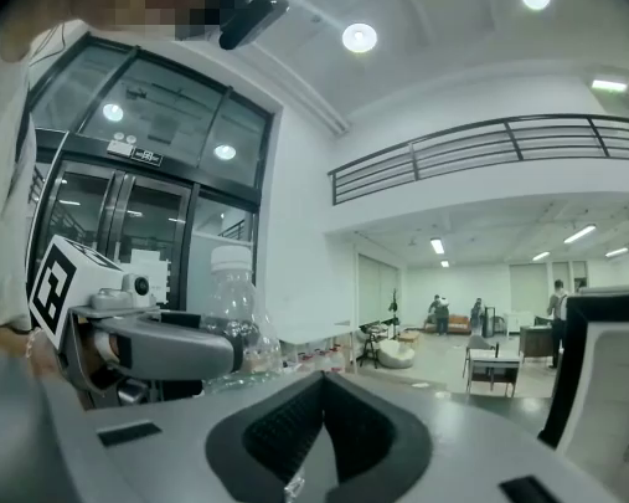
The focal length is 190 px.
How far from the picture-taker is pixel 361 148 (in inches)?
135.50

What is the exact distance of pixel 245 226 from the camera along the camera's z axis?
2.699 meters

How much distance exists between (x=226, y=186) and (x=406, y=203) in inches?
96.53

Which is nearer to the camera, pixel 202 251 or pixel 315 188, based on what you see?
pixel 202 251

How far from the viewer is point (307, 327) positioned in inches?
108.81

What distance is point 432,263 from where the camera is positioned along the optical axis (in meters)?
5.801

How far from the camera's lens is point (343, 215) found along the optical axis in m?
3.181

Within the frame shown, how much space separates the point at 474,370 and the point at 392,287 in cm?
447.4

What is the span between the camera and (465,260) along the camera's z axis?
16.734 feet

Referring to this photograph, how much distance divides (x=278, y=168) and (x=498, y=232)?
14.373 feet

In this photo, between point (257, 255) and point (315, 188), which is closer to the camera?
point (257, 255)

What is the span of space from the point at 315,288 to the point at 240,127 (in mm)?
2948

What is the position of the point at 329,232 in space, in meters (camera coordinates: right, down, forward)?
(0.266, -0.338, 3.367)

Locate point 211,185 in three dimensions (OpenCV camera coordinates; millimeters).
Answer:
(-1296, -854, 2212)

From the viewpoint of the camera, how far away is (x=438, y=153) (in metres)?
2.383

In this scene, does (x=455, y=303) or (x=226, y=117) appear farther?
(x=455, y=303)

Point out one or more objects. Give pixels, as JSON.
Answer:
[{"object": "held bottle", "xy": [232, 302]}]

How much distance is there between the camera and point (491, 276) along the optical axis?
15.207ft
